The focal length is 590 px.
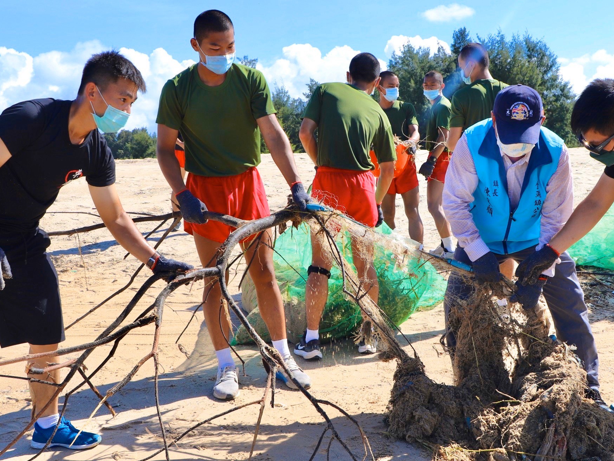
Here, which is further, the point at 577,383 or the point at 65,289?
the point at 65,289

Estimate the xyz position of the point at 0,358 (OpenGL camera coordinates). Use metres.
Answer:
(-2.09, -0.88, -4.16)

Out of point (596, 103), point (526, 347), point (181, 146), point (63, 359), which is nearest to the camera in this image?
point (596, 103)

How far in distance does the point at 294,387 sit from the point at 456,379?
0.88 metres

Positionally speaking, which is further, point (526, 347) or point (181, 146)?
point (181, 146)

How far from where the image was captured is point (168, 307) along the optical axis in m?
5.34

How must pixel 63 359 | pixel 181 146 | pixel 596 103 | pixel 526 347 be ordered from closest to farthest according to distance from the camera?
pixel 596 103
pixel 526 347
pixel 63 359
pixel 181 146

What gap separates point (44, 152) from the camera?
2.64 metres

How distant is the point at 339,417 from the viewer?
3135mm

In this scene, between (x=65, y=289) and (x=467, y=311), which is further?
(x=65, y=289)

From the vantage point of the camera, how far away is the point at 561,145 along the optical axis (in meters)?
2.89

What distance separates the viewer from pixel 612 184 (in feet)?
9.14

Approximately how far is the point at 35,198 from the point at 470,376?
223 centimetres

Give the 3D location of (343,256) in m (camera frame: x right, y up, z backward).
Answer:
(0.23, -0.16, -3.67)

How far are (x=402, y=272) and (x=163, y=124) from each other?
1.89 m

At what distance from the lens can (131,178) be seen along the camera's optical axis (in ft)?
34.7

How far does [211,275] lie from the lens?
2.46 meters

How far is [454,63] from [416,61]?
2190 mm

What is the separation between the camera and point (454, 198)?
2943mm

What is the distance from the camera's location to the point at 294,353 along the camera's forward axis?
4137mm

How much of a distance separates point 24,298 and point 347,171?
218cm

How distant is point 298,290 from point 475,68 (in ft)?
9.09

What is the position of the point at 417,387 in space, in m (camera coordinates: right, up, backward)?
(0.54, -0.76, -2.86)
